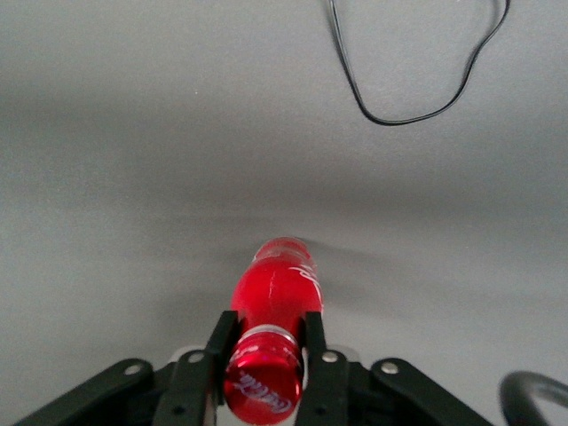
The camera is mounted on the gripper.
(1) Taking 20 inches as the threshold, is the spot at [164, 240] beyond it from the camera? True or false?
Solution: false
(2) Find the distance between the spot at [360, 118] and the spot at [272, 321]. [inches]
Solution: About 8.0 inches.
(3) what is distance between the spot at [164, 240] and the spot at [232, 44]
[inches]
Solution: Somewhere around 6.8 inches.
